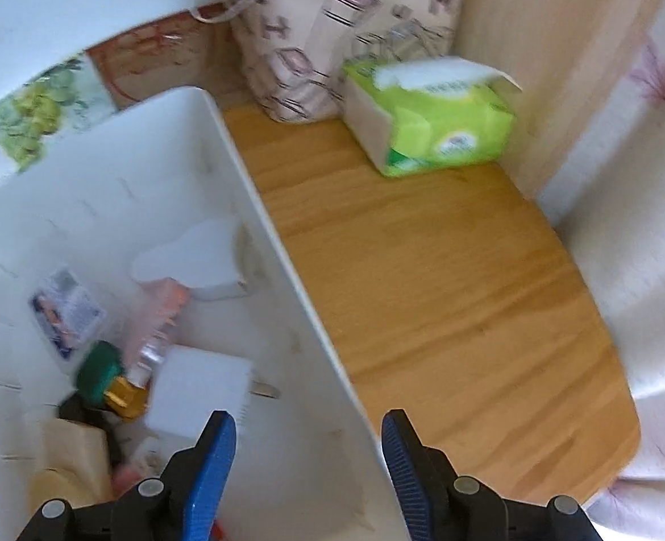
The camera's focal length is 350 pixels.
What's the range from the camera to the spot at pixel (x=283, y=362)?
Depth: 8.3 in.
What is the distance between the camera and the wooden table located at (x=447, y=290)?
I'd estimate 10.0 in.
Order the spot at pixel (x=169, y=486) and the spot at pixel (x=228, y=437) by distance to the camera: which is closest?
That would be the spot at pixel (x=169, y=486).
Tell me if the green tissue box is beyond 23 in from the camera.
Nope.
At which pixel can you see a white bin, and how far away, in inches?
(x=305, y=313), 5.7 in
